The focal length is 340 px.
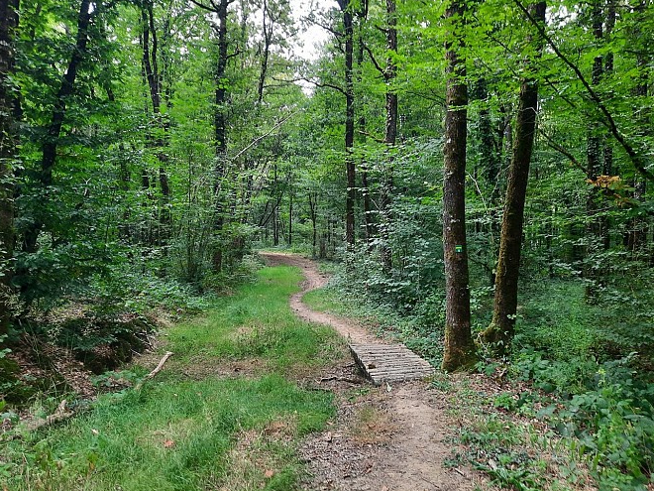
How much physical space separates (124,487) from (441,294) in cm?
780

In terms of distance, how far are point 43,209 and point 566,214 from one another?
10894mm

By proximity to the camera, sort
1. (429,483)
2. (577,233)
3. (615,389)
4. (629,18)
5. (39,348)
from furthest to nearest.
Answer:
1. (577,233)
2. (39,348)
3. (629,18)
4. (615,389)
5. (429,483)

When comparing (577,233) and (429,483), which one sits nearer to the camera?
(429,483)

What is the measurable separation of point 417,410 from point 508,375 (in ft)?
5.41

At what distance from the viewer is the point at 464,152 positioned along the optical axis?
6086 millimetres

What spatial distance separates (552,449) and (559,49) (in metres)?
5.31

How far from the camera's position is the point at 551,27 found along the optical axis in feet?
16.7

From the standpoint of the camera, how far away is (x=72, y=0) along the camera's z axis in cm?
656

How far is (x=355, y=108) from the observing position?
15.0m

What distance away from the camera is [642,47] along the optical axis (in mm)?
5583

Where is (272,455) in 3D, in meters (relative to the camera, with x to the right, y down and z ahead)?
(-0.59, 2.27, 3.73)

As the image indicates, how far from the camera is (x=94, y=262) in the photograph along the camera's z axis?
6.80 metres

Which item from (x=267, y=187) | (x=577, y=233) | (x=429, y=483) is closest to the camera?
(x=429, y=483)

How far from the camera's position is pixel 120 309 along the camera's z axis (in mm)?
7595

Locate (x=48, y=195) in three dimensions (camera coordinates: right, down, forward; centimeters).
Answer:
(-511, -91, 631)

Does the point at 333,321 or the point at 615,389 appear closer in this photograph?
the point at 615,389

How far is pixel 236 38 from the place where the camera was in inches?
619

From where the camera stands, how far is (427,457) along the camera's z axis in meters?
3.64

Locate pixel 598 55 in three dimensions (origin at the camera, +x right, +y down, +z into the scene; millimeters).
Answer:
(3884, -2726, 4942)

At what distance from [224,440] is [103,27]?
7876mm

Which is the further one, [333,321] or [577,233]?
[577,233]

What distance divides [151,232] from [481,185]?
12.1 metres
